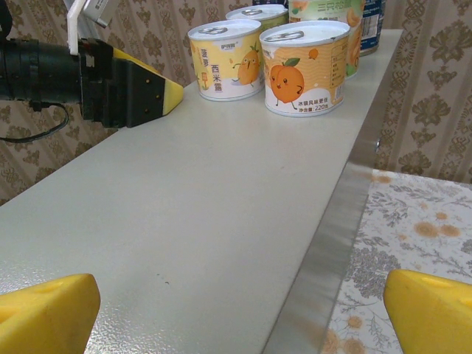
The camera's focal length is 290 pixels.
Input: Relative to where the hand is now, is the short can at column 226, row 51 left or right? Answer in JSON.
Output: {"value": "left"}
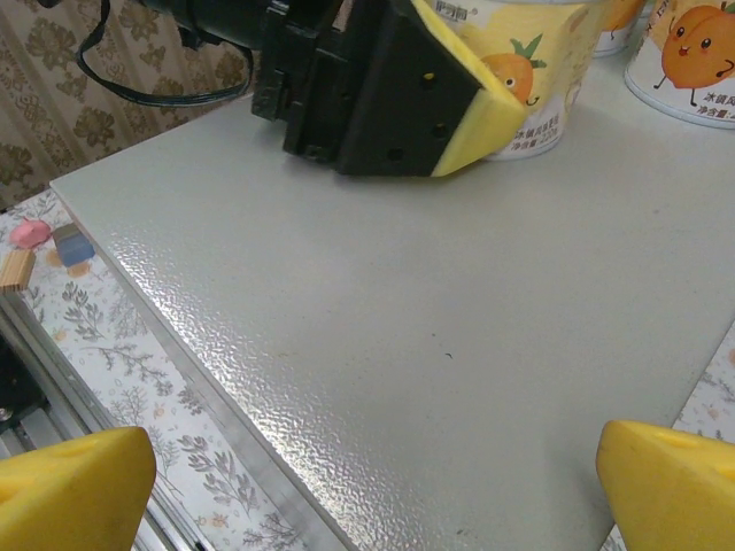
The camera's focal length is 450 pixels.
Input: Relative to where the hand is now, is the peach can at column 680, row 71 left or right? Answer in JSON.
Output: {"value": "right"}
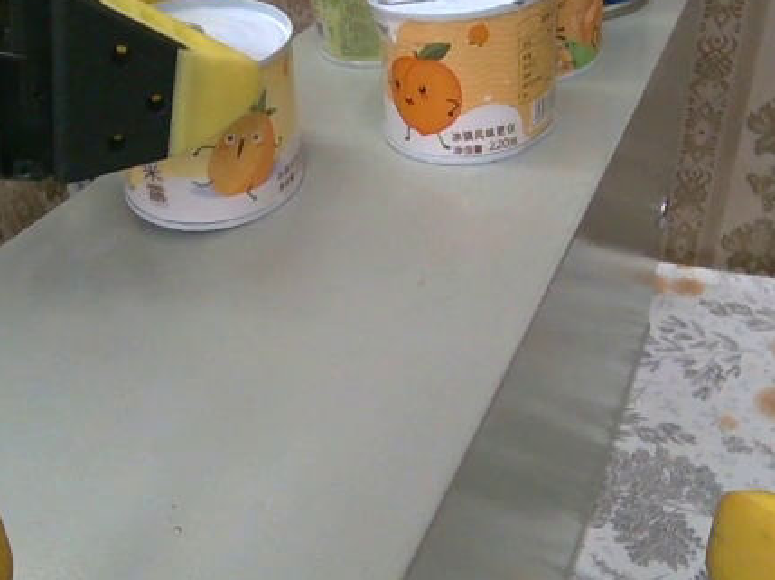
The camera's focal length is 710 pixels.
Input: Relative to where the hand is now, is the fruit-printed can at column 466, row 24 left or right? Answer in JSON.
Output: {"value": "right"}
